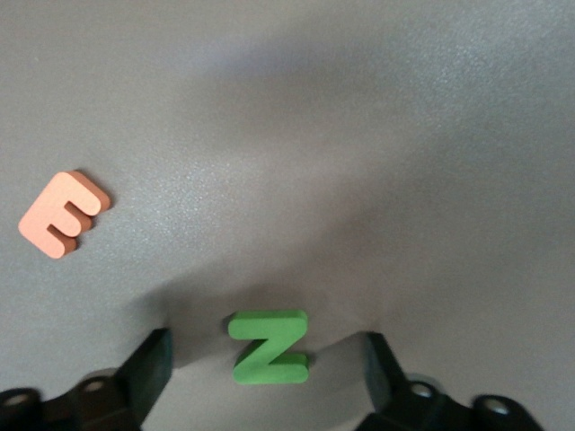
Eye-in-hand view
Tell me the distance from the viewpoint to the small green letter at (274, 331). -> 13.9 centimetres.
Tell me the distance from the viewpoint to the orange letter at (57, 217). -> 13.2 centimetres.
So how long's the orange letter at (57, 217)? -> That's around 3.3 centimetres.
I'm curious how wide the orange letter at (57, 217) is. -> I'd put it at 2.1 centimetres.
